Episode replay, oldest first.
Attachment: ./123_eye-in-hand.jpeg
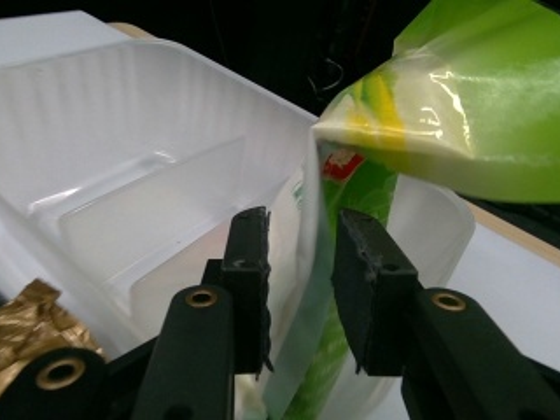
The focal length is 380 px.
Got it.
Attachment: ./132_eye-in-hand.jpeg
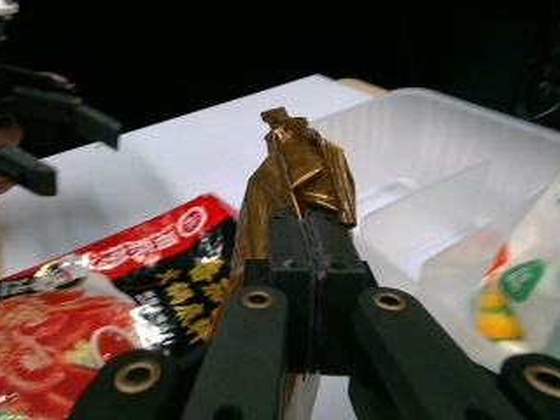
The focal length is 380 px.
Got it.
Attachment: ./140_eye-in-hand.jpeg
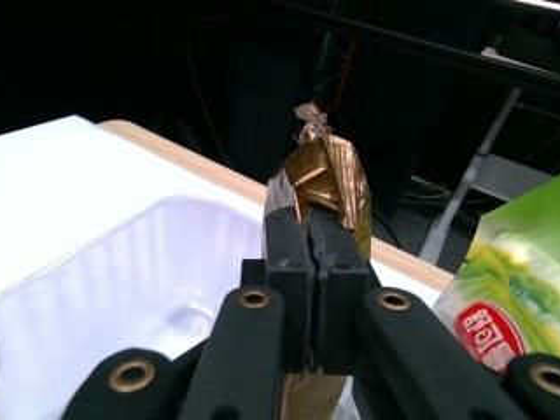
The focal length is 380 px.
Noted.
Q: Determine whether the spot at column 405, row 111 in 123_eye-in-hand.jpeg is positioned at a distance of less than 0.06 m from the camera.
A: nope
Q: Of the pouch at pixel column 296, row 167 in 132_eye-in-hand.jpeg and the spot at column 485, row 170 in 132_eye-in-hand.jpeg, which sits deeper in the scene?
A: the spot at column 485, row 170 in 132_eye-in-hand.jpeg
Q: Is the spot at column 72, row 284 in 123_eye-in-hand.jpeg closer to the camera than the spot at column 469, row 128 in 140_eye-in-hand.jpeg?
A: yep
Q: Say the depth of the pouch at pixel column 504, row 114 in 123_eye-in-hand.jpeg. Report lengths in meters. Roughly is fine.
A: 0.09 m
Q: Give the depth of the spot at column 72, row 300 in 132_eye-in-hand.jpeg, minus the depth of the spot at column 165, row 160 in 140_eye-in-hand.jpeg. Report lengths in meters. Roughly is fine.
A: -0.18 m
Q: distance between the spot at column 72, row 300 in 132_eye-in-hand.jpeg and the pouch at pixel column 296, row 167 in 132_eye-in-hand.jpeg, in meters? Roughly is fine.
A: 0.19 m
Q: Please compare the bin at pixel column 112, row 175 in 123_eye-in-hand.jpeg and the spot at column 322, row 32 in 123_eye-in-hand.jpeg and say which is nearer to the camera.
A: the bin at pixel column 112, row 175 in 123_eye-in-hand.jpeg
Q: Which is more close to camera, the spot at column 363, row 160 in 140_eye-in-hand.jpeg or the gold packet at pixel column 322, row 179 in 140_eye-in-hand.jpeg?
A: the gold packet at pixel column 322, row 179 in 140_eye-in-hand.jpeg
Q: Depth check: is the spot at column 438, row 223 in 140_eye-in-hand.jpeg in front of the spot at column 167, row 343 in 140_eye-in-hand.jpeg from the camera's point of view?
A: nope
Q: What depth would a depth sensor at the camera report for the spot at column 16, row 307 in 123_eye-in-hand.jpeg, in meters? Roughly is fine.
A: 0.16 m
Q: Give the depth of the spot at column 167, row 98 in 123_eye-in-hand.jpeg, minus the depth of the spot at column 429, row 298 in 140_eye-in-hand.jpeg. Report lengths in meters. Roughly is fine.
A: -0.05 m
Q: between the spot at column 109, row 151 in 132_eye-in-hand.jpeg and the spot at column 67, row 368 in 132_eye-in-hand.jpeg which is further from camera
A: the spot at column 109, row 151 in 132_eye-in-hand.jpeg
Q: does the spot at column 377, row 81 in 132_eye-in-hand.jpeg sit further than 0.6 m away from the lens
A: yep
